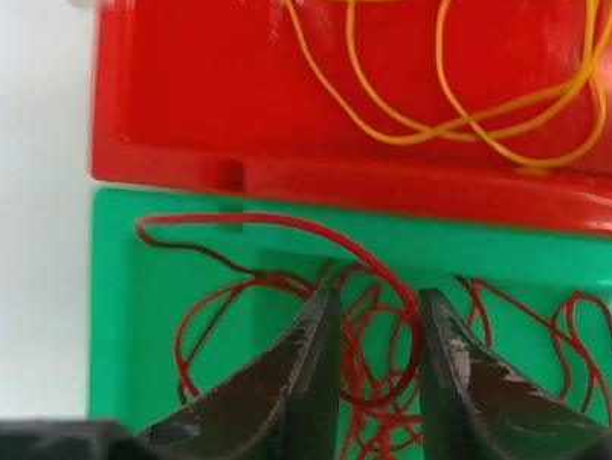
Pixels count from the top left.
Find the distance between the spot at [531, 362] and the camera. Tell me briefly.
Relative to the camera, the spot at [531, 362] sits at a depth of 203 millimeters.
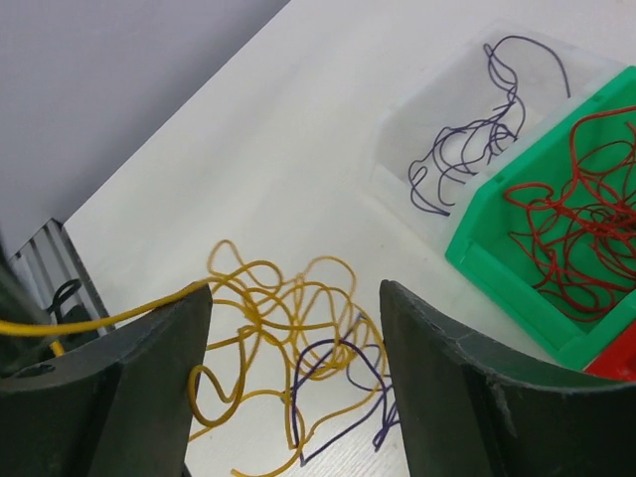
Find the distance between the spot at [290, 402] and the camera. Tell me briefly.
Relative to the camera, the spot at [290, 402] sits at a depth of 369 millimeters.
